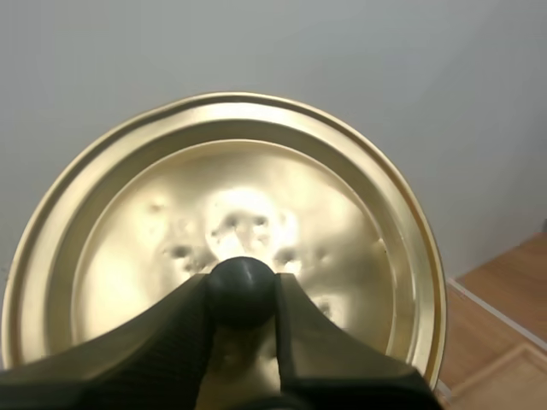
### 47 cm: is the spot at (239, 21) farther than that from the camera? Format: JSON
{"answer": false}

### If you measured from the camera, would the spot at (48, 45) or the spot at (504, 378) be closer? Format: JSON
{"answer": "spot at (48, 45)"}

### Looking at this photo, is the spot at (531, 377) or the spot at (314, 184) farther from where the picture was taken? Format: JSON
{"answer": "spot at (531, 377)"}

